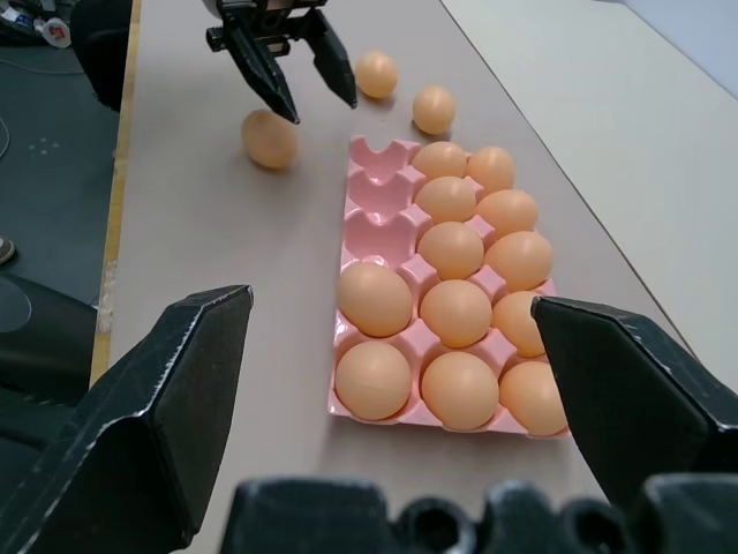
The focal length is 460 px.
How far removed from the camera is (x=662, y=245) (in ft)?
1.26

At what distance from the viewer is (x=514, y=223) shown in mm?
316

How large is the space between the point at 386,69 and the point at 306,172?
0.14 metres

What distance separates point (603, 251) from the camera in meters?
0.37

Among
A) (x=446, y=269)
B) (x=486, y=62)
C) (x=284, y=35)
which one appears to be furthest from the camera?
(x=486, y=62)

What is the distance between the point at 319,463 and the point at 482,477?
86 mm

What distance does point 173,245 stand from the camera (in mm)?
298

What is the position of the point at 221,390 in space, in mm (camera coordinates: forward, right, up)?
(81, -25, -21)

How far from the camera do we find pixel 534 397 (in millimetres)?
233

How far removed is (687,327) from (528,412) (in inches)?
7.27

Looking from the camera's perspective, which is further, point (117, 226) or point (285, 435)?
point (117, 226)

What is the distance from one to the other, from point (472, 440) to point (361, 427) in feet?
0.20

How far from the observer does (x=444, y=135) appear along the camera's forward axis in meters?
0.43

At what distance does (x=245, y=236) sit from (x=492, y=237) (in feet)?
0.56

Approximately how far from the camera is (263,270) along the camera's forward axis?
0.981 feet

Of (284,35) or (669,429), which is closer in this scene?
(669,429)

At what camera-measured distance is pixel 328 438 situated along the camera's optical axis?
23.9cm

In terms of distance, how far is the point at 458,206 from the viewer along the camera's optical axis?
308mm

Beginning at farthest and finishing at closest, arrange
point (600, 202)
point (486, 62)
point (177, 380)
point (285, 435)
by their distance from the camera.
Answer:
point (486, 62) → point (600, 202) → point (285, 435) → point (177, 380)

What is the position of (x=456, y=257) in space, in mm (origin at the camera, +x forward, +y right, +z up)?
(276, 56, 10)

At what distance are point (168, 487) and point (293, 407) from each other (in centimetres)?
18.9

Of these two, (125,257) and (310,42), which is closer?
(125,257)

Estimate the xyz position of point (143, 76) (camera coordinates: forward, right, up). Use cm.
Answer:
(41.4, -20.0, 18.1)
